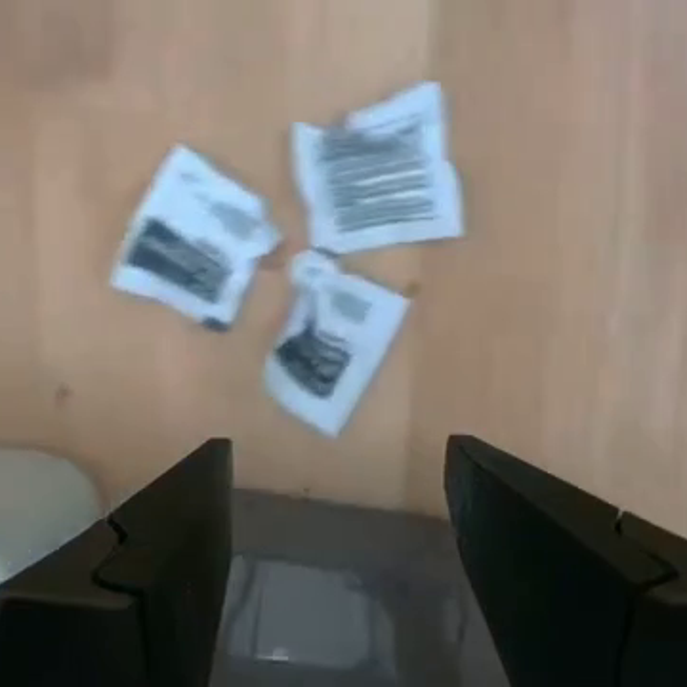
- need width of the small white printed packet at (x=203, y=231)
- Somewhere near 4.7 centimeters.
